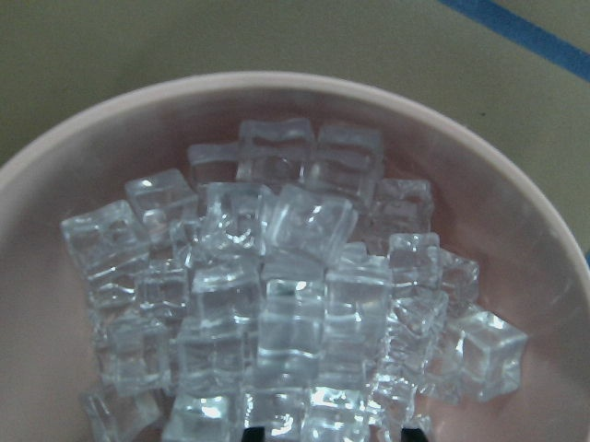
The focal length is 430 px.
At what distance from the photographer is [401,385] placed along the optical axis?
174 millimetres

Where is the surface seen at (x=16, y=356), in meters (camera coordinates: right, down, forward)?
(-0.100, 0.049, 0.151)

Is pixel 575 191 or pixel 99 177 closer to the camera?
pixel 99 177

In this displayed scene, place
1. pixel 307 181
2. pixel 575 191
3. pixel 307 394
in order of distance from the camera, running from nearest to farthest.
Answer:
pixel 307 181, pixel 307 394, pixel 575 191

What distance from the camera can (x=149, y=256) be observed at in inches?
6.41

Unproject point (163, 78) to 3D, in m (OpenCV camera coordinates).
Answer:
(-0.060, -0.064, 0.193)

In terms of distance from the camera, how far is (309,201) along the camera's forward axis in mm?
143

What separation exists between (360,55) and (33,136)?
0.511 feet

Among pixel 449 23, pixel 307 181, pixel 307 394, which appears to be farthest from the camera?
pixel 449 23

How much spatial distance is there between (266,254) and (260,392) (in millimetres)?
57

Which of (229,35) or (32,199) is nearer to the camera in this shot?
(32,199)

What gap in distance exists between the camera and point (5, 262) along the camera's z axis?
13.2cm

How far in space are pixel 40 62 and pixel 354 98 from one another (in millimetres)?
161

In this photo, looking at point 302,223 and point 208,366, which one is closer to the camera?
point 302,223

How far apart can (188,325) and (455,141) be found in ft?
0.382

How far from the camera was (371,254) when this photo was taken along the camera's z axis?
0.156m

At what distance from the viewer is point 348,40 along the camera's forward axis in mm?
189

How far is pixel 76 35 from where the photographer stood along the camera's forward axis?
0.615 ft

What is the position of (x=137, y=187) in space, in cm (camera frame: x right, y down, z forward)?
(-5.9, -1.2, 15.9)

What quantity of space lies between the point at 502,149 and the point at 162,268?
0.163 metres

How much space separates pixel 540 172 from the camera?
0.673 feet

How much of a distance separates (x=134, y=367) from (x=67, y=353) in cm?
2.8

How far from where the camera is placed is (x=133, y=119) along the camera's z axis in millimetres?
109
